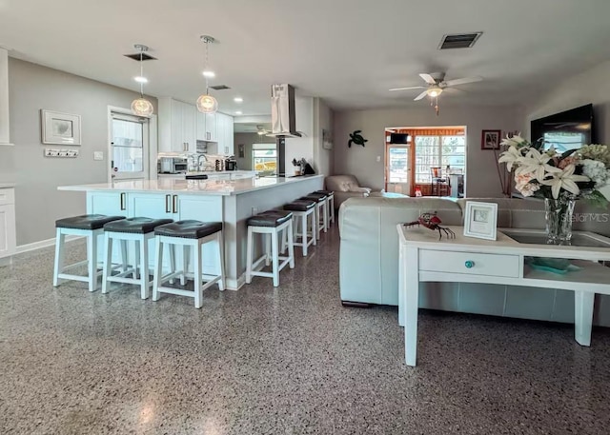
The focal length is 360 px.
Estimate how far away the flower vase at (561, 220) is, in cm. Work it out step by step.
Edges: (561, 197), (561, 244)
Physical size ≈ 25.7 cm
Apparent size = 244 − 197 = 47 px
Distance = focal length × physical size ÷ apparent size = 360 × 25.7 ÷ 47 = 196.9 cm
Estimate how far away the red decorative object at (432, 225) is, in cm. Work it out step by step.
Edges: (405, 222), (453, 238)
Physical size ≈ 30.0 cm
Apparent size = √((453 − 405)² + (238 − 222)²) = 51 px
Distance = focal length × physical size ÷ apparent size = 360 × 30.0 ÷ 51 = 211.8 cm
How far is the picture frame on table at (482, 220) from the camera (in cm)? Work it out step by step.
Edges: (480, 201), (480, 238)
Physical size ≈ 20.3 cm
Apparent size = 238 − 201 = 37 px
Distance = focal length × physical size ÷ apparent size = 360 × 20.3 ÷ 37 = 197.5 cm
